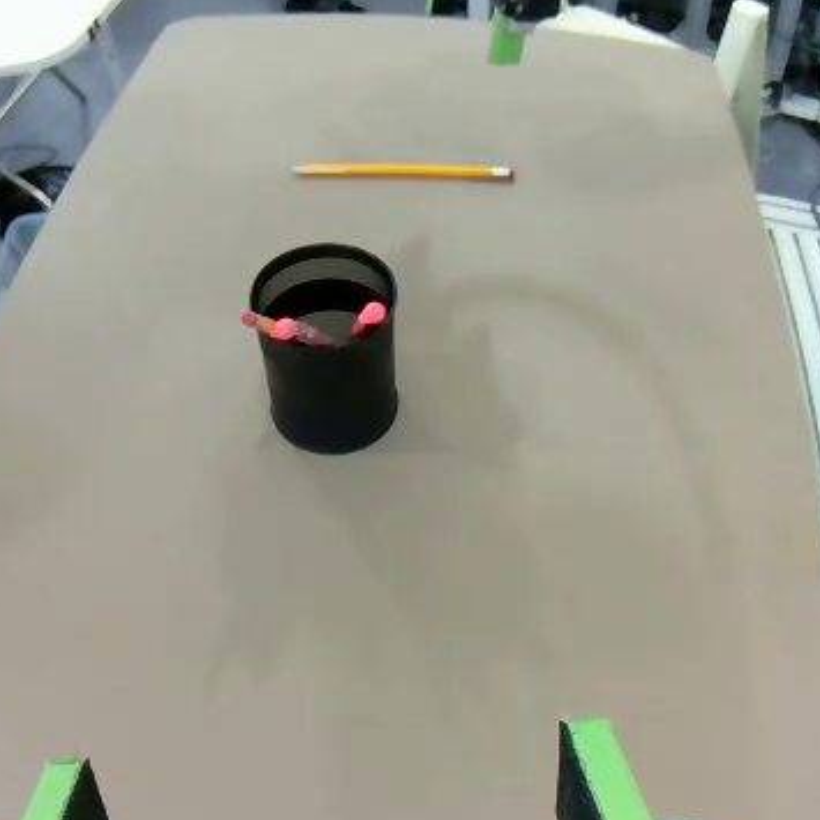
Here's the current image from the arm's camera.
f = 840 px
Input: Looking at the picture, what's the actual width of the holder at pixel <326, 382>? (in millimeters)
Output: Roughly 73 mm.
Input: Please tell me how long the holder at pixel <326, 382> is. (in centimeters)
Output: Roughly 12.6 cm.
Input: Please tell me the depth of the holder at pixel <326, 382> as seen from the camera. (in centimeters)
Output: Roughly 45.8 cm.
